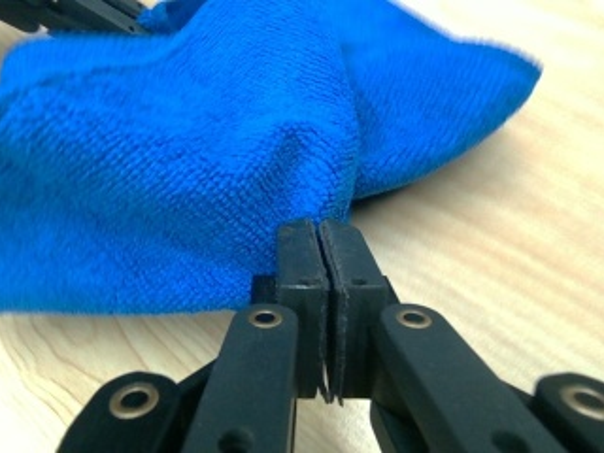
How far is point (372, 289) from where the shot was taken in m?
0.07

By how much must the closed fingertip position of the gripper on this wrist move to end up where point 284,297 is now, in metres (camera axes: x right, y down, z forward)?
(-0.006, 0.006, -0.038)

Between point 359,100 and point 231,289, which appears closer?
point 231,289

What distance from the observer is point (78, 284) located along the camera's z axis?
116mm

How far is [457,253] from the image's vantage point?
14.5 cm

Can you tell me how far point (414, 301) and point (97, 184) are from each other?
4.02 inches

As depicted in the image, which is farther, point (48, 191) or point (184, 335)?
point (184, 335)

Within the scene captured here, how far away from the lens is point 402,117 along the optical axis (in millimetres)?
145

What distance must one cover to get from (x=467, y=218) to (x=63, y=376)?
0.15 meters

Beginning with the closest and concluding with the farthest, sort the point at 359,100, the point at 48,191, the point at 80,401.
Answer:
the point at 48,191 → the point at 80,401 → the point at 359,100

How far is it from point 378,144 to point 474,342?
70 mm

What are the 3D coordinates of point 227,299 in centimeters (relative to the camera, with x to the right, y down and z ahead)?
(-2.0, 1.9, 10.6)

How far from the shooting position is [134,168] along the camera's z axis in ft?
0.35

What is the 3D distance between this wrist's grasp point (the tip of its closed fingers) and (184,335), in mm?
53

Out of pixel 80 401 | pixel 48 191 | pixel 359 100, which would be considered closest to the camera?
pixel 48 191

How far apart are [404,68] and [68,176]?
118 mm

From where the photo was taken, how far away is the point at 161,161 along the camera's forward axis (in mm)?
104

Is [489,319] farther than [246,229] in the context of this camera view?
Yes

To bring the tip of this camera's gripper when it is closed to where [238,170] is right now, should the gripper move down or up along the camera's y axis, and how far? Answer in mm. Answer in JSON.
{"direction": "up", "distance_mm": 20}

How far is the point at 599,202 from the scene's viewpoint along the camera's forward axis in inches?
6.07

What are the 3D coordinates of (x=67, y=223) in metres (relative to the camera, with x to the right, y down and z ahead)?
(-0.066, -0.001, 0.112)

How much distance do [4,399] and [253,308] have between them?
4.15 inches

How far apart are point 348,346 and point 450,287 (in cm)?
7.5

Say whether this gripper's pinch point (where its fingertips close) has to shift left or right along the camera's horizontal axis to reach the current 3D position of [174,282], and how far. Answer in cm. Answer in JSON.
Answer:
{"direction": "left", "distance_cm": 4.0}

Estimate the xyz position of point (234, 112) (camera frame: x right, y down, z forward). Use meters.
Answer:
(-0.022, -0.038, 0.135)

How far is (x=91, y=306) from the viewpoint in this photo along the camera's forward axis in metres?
0.12

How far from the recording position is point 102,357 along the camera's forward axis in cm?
12.8
